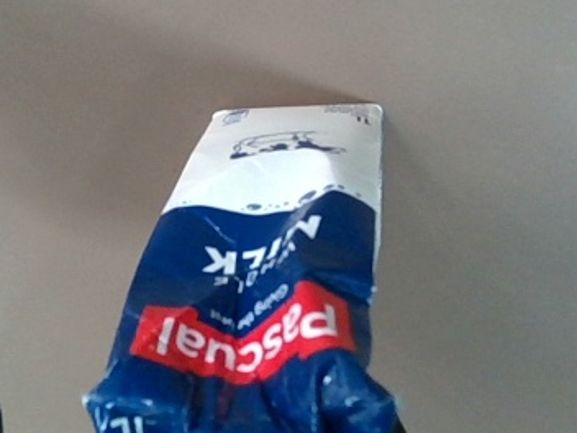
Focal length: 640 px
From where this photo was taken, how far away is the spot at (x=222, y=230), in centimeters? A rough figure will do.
18cm

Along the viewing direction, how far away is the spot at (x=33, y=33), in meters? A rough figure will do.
0.27m

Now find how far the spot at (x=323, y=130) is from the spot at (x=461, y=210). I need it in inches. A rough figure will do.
4in

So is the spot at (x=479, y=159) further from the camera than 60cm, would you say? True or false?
False

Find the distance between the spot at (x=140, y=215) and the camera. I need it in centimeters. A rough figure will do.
31cm

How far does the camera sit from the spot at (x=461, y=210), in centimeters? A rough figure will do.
29cm

